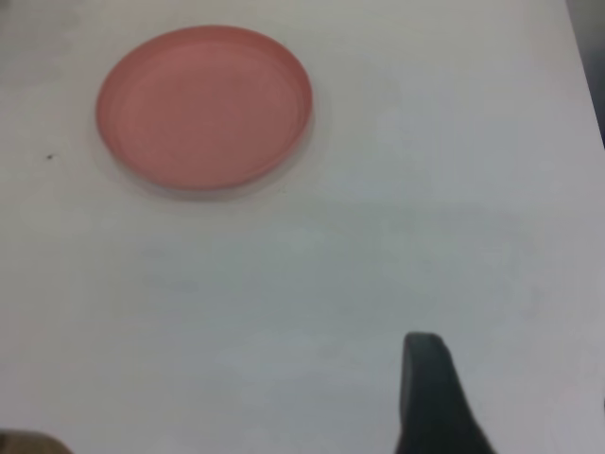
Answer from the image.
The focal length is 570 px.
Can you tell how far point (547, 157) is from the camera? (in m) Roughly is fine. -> About 0.53 m from the camera.
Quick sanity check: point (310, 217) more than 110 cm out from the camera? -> No.
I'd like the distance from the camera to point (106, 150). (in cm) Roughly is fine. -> The camera is 54 cm from point (106, 150).
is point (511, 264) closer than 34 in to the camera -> Yes.
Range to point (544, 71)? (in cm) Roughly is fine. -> About 58 cm from the camera.
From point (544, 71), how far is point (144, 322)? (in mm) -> Roughly 455 mm in a straight line.
